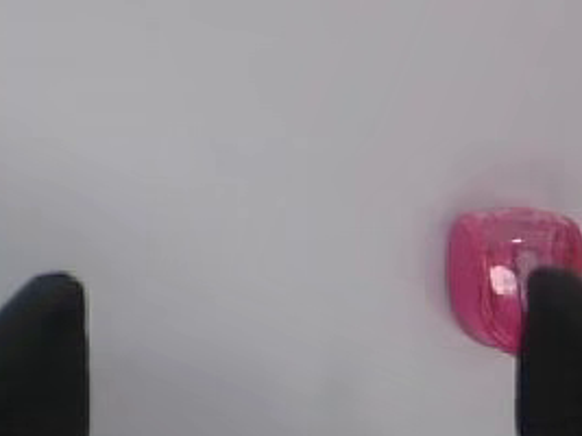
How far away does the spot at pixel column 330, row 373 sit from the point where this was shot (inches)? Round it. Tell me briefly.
From the lens, the spot at pixel column 330, row 373 is about 12 inches away.
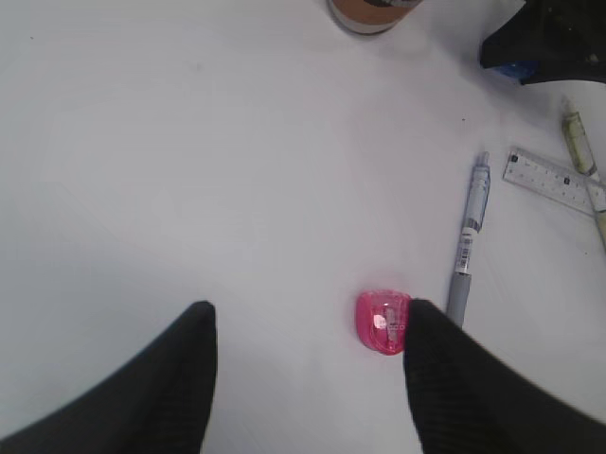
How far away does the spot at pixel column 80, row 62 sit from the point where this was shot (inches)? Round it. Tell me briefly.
From the lens, the spot at pixel column 80, row 62 is about 11 inches away.
